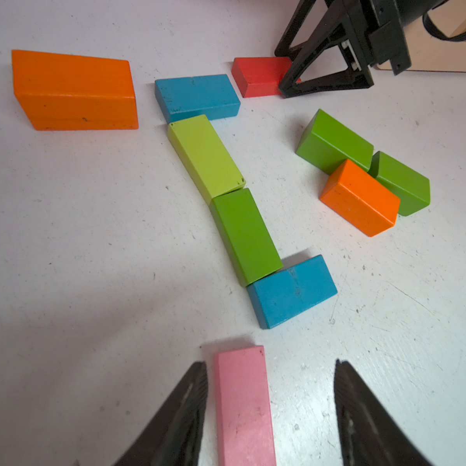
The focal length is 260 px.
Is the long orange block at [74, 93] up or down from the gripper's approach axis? Move up.
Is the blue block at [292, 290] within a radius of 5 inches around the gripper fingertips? yes
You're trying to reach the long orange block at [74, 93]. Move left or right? left
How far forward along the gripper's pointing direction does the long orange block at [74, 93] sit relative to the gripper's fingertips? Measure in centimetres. 10.5 centimetres in the pointing direction.
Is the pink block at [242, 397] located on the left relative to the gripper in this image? yes
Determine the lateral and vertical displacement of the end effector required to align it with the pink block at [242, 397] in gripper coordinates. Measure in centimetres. In the gripper's own frame, pointing the fingers straight at the pink block at [242, 397] calls for a shift of 1.4 centimetres left and 5.5 centimetres down.
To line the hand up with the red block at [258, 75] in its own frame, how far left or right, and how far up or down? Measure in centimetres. To center the red block at [258, 75] on the tool axis, the gripper moves 0.9 centimetres left and 9.8 centimetres up.
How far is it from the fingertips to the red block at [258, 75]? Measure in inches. Roughly 8.8 inches.
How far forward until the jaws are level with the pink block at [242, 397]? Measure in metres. Estimated 0.027 metres.
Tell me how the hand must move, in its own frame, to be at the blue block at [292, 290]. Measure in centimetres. The gripper should go 1.6 centimetres right, 2.6 centimetres down and 7.8 centimetres forward.
